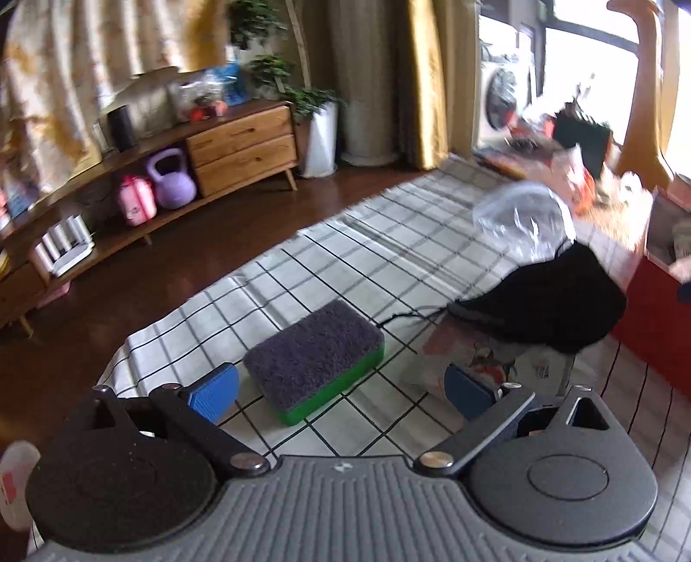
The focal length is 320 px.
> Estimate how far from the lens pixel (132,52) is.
Roughly 87.8 cm
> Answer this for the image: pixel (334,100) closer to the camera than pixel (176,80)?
No
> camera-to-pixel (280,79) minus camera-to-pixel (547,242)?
Roughly 106.1 cm
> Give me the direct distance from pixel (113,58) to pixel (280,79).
Roughly 84.6 cm
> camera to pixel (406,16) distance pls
Roughly 115.9 cm
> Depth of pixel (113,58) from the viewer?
Roughly 85.0 cm
